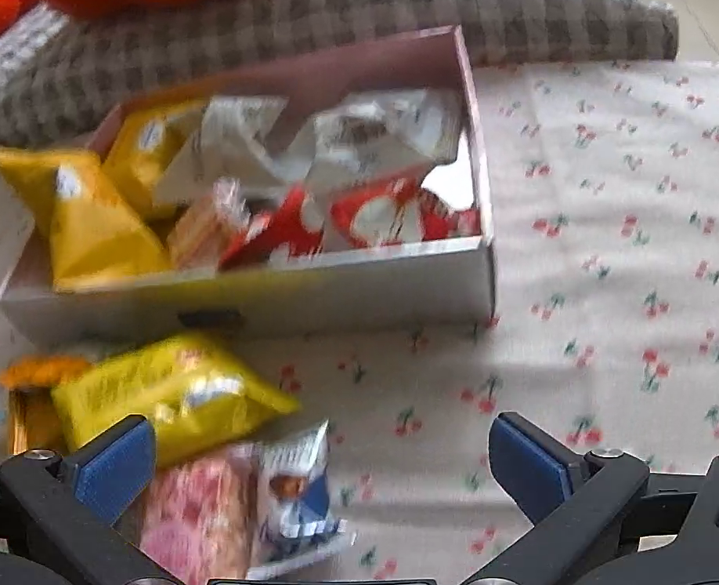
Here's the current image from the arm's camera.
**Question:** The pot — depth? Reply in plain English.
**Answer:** I'd need a view that shows the pot, and this one doesn't.

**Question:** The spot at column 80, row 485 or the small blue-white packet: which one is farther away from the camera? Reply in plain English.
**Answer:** Of the spot at column 80, row 485 and the small blue-white packet, the one with the larger depth is the small blue-white packet.

